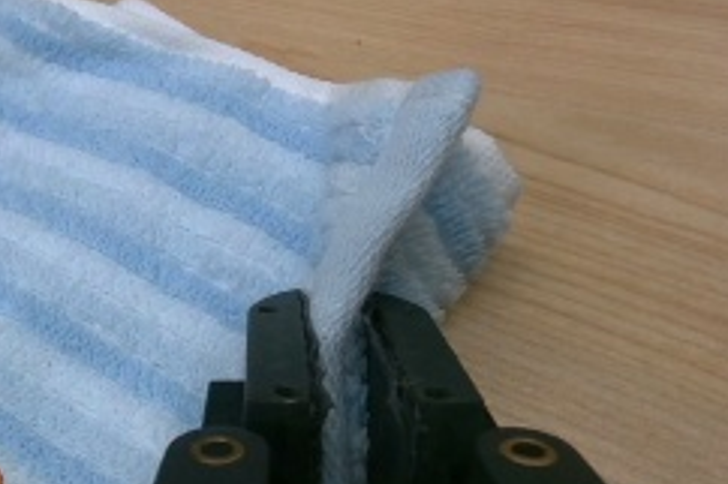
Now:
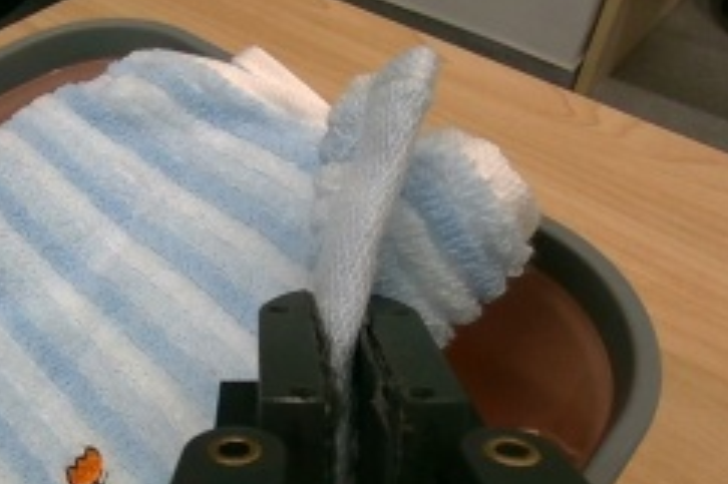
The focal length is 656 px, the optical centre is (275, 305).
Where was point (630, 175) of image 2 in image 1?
out of view
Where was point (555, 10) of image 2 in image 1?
out of view
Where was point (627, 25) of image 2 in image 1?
out of view
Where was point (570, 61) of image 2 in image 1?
out of view
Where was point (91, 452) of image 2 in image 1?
moved
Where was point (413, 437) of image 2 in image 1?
on the gripper
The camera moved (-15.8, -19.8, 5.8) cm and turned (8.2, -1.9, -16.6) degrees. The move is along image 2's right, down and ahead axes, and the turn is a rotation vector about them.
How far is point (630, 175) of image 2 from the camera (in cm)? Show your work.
Match in image 1: out of view, so can't triangulate
Depth: about 28.5 cm
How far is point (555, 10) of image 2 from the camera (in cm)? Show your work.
Match in image 1: out of view, so can't triangulate
Depth: about 119.8 cm
